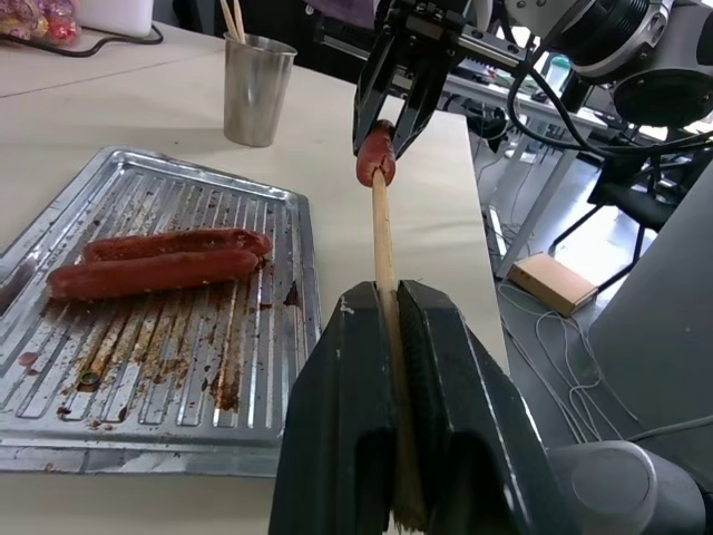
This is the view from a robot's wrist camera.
[request] Please tell me how long the cup at pixel (259, 66) is.
[reply] ~4.2 inches
[request] teleop here, will the cup at pixel (259, 66) fit between the pads at 4.3 inches open? Return a boolean.
[reply] true
[request] How far should the jaws open to grab the sausage at pixel (93, 281)?
[reply] ~0.6 inches
[request] Please tell me the depth of the sausage at pixel (93, 281) as seen from the camera.
[reply] ~7.4 inches
[request] Please identify which of the cup at pixel (259, 66) and the wooden skewer at pixel (409, 507) is nearest the camera.
[reply] the wooden skewer
